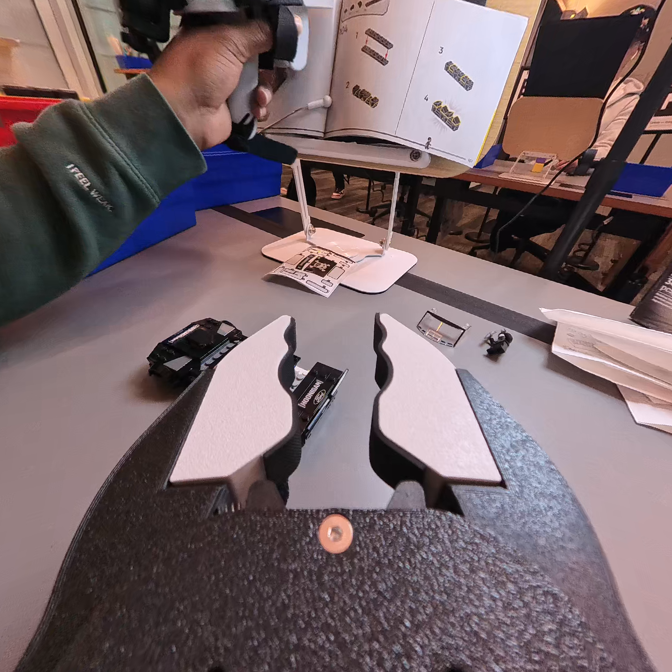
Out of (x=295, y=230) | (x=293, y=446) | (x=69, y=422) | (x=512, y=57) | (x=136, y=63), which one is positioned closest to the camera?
(x=293, y=446)

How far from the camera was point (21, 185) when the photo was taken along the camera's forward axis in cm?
21.0

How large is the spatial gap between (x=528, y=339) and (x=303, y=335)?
0.844 ft

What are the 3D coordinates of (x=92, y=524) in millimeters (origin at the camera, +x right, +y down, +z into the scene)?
(-47, 36, 54)

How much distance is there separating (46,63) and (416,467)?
7.58 m

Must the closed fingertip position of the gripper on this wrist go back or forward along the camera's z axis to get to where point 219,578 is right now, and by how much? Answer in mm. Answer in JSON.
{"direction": "back", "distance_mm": 100}

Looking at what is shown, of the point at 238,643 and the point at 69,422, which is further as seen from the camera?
the point at 69,422

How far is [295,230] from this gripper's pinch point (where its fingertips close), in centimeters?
46.3

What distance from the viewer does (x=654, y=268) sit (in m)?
1.69

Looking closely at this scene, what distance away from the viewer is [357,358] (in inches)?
11.07

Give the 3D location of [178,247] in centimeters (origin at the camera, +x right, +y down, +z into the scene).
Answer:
(-25.6, -14.3, 45.8)

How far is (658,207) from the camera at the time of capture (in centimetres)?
102.5

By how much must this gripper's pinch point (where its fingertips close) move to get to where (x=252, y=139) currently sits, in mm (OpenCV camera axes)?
(-89, -202, 156)

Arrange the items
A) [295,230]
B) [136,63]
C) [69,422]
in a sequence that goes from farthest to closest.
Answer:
1. [136,63]
2. [295,230]
3. [69,422]

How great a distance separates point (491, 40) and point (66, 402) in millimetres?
488

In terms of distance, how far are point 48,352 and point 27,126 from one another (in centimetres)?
18.2

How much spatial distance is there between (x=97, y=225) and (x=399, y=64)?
0.31 metres

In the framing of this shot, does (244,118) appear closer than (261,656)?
No

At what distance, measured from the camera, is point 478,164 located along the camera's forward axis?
149.9cm

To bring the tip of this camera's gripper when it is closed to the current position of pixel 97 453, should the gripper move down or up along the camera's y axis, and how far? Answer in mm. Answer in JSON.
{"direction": "down", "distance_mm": 88}

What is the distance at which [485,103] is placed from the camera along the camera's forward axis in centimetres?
27.6

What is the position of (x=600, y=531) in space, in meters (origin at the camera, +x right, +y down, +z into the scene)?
(0.163, 0.120, 0.174)

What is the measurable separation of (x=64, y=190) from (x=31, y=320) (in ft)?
0.55

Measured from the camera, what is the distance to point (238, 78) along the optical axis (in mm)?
260

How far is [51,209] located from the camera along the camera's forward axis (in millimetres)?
220

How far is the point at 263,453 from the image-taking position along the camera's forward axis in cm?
6.7

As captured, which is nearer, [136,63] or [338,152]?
[338,152]
